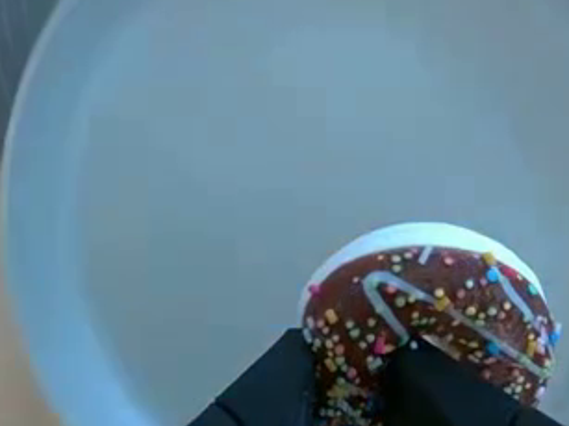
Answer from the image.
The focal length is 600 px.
(1) What's the range from the camera to the brown donut near 427,339?
Solution: The depth is 9.1 centimetres.
(2) Nearer to camera: the spot at 295,413, or the spot at 41,26?
Solution: That would be the spot at 295,413.
(3) Depth of the spot at 119,397 from the viewer?
Solution: Close to 14.9 centimetres.
(4) the depth at the spot at 525,275?
Solution: It's about 9.9 centimetres away.
(5) Is the spot at 553,254 in front of the spot at 419,345, as seen from the camera? True or false?
Solution: false
(6) Judge whether the spot at 295,354 lies more than 6.1 centimetres away from the camera. True or false?
Solution: true
